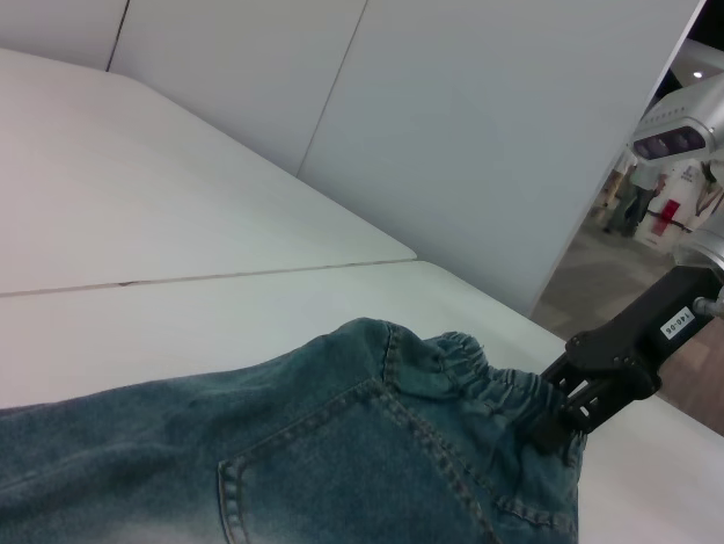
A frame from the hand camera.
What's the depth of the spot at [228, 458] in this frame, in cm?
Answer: Measured from the camera, the spot at [228, 458] is 33.2 centimetres away.
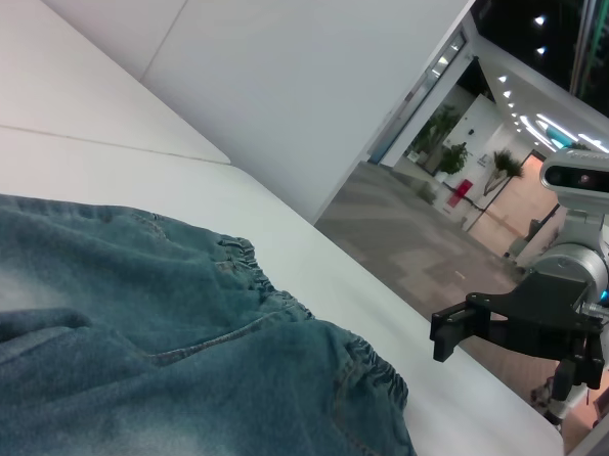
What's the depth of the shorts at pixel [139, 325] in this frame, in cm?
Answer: Measured from the camera, the shorts at pixel [139, 325] is 38.7 centimetres away.
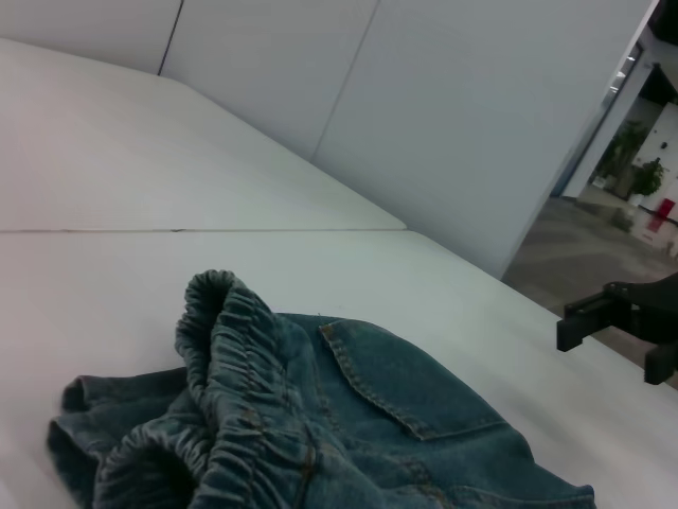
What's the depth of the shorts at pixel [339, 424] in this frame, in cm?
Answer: Measured from the camera, the shorts at pixel [339, 424] is 38.1 centimetres away.
